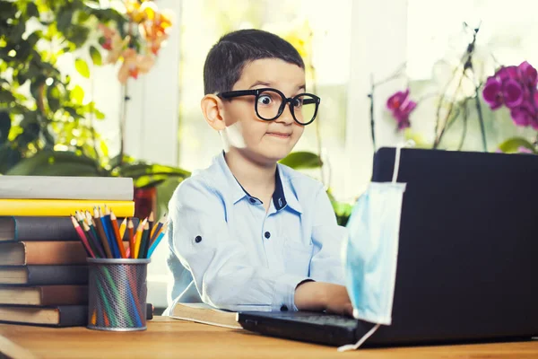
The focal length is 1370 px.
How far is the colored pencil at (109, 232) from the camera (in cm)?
203.0
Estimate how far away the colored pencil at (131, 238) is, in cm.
203.5
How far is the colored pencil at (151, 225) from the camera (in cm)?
205.9
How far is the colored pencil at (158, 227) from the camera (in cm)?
207.4
